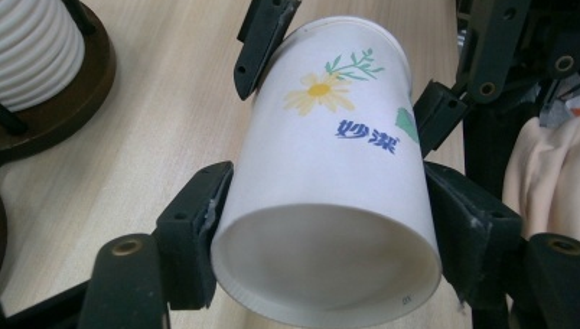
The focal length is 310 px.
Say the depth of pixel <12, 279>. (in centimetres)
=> Its depth is about 13.0 centimetres.
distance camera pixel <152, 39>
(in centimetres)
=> Roughly 18.9 centimetres.
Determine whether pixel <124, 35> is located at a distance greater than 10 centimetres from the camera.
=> yes
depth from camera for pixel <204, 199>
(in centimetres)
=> Estimated at 7.2 centimetres.
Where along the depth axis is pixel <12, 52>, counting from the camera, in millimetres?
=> I'd say 125 millimetres.
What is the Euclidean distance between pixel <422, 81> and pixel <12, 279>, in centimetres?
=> Straight line: 24.1 centimetres.
